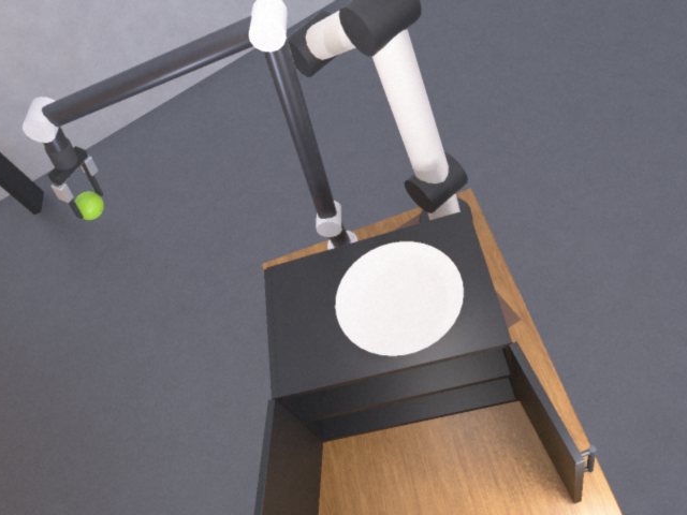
greater camera distance (the spot at pixel (237, 338), the plate at (399, 298)): The spot at pixel (237, 338)
greater camera distance (the spot at pixel (491, 315), the spot at pixel (484, 402)): The spot at pixel (484, 402)
greater camera distance (the spot at pixel (473, 235), the spot at pixel (517, 321)): The spot at pixel (517, 321)
distance from camera to the spot at pixel (383, 241): 1.19 meters
camera-to-spot at pixel (425, 401) distance: 1.27 meters
d(the plate at (399, 298), the spot at pixel (491, 315)): 0.17 meters
est. distance the spot at pixel (383, 241) to the spot at pixel (237, 338): 1.46 meters
